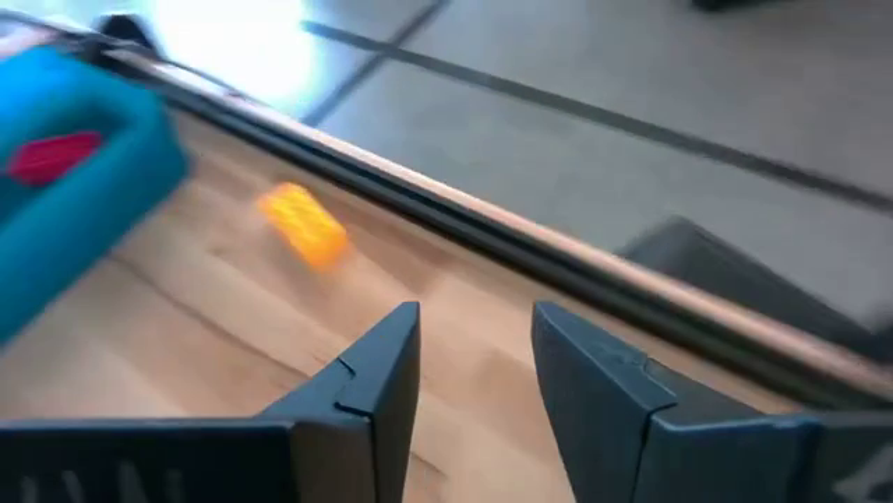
### What distance lies between the red block at column 45, row 159 and the tips of the gripper? A rough figure will do.
44 centimeters

### Where is the yellow block at column 299, row 217 left-right relative to the gripper fingers, and how far? A rough figure will do.
left 11 centimeters

### Determine the axial distance between the fingertips and the yellow block at column 299, row 217. A rough figure will do.
21 centimeters

